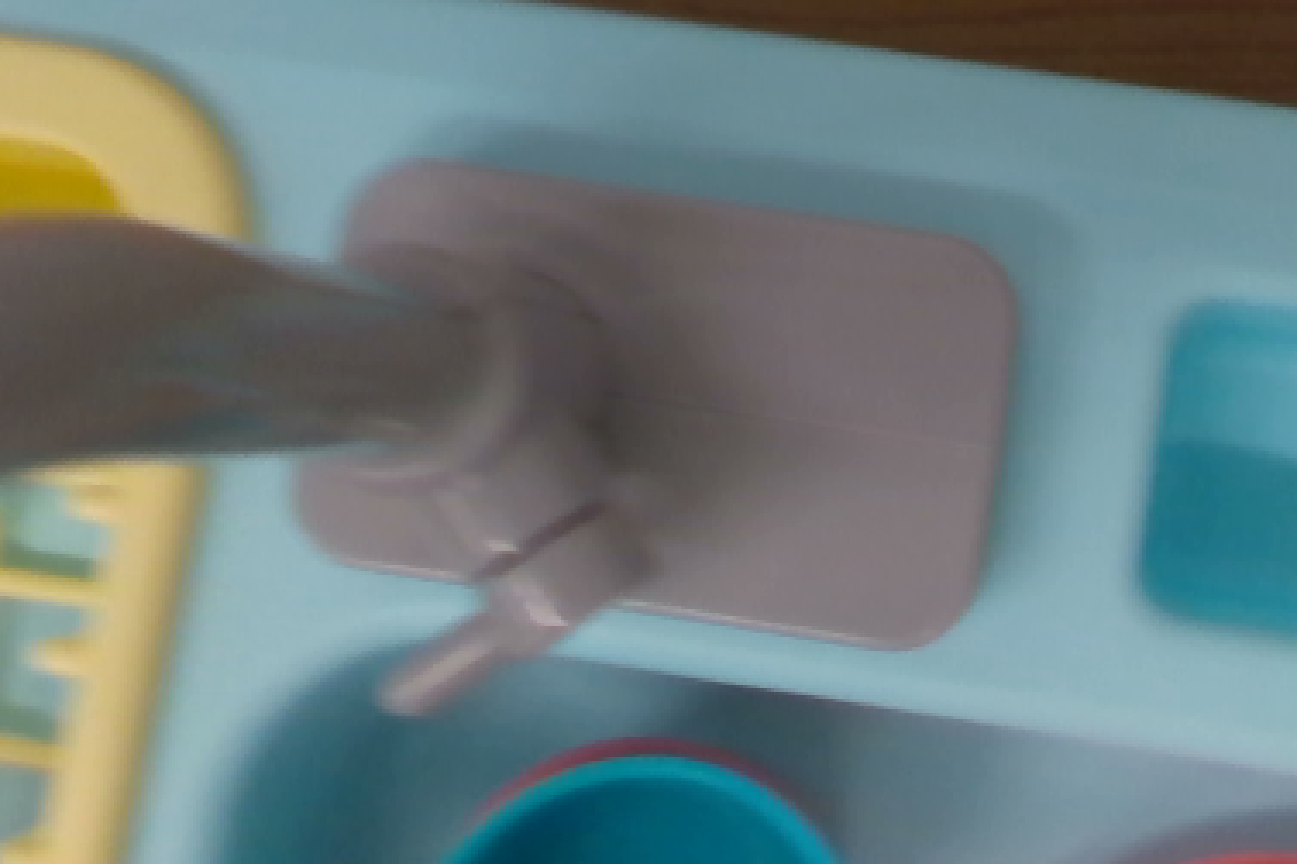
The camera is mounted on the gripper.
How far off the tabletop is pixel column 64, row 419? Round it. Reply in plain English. Pixel column 64, row 419 is 0.23 m above the tabletop.
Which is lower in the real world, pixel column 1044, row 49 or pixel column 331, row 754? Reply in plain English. The one that's lower is pixel column 1044, row 49.
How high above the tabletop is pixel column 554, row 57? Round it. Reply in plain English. Measured up from the tabletop, pixel column 554, row 57 is at 0.10 m.
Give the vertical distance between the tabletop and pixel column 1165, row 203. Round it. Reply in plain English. Relative to the tabletop, the height of pixel column 1165, row 203 is 0.10 m.
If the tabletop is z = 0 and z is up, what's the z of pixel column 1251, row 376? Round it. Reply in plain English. Relative to the tabletop, the height of pixel column 1251, row 376 is 0.06 m.
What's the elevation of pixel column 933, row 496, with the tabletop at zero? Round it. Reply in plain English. Measured up from the tabletop, pixel column 933, row 496 is at 0.12 m.
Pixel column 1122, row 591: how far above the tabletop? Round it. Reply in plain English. Measured up from the tabletop, pixel column 1122, row 591 is at 0.10 m.
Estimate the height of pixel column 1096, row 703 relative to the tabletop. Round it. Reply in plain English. Measured up from the tabletop, pixel column 1096, row 703 is at 0.10 m.
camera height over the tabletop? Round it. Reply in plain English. The camera is 0.36 m above the tabletop.
